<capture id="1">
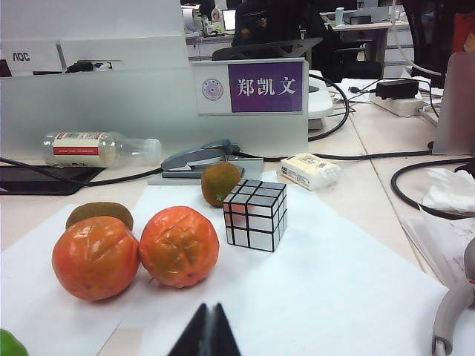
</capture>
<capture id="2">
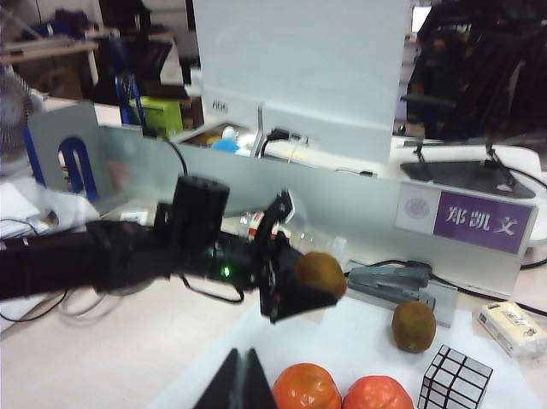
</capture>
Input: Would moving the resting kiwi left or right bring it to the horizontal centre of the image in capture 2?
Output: left
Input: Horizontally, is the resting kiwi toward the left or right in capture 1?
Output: left
